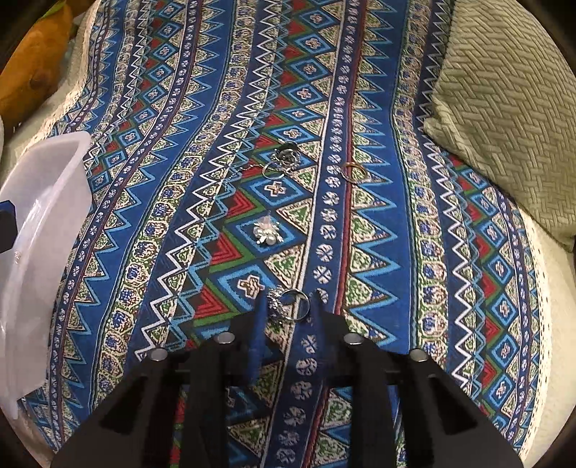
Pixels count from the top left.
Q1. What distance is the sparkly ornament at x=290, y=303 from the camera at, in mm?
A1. The depth is 124 mm.

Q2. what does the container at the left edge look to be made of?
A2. plastic, by the look of it

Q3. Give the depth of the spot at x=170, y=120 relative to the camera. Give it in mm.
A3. Roughly 212 mm.

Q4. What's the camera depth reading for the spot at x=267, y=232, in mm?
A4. Somewhere near 144 mm.

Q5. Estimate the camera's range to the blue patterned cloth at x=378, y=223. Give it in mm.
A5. Estimated at 147 mm.

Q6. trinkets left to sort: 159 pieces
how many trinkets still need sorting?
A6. 159 pieces

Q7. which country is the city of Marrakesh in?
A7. Morocco

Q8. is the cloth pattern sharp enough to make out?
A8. Yes, the pattern is clear and in reasonable focus.

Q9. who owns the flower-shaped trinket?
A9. can't tell from the photo

